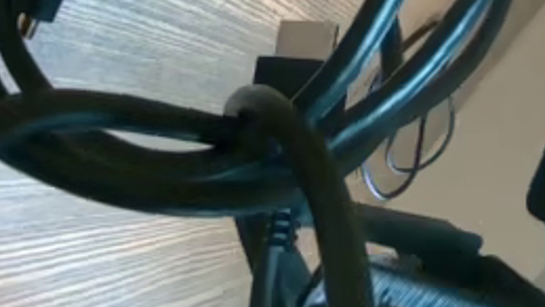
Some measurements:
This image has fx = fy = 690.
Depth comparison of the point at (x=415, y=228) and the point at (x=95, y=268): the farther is the point at (x=95, y=268).
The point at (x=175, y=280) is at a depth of 19 inches.
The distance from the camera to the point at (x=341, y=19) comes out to 15 inches.
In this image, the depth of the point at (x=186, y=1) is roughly 10 inches.
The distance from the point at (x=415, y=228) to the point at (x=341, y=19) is 8 inches.
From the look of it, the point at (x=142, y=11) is 10 inches from the camera.
